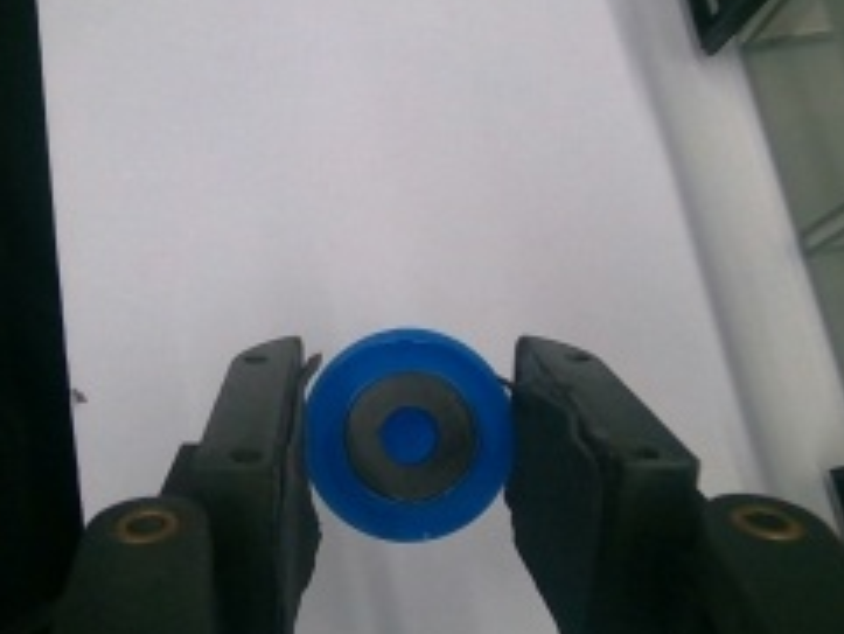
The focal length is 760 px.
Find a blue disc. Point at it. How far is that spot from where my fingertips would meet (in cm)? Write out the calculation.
Where the fingertips would meet: at (402, 394), depth ≈ 11.2 cm
Blue disc: at (443, 436), depth ≈ 8.6 cm
Forward = object depth − fingertip depth = 8.6 − 11.2 = -2.6 cm
Right of the fingertips ≈ 0.3 cm
Down from the fingertips ≈ 0.3 cm
Straight-line distance = √(forward² + right² + down²) = √((-2.6)² + 0.3² + 0.3²) = 2.6 cm
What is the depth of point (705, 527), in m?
0.07
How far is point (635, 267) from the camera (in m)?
0.16
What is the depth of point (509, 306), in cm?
15.7
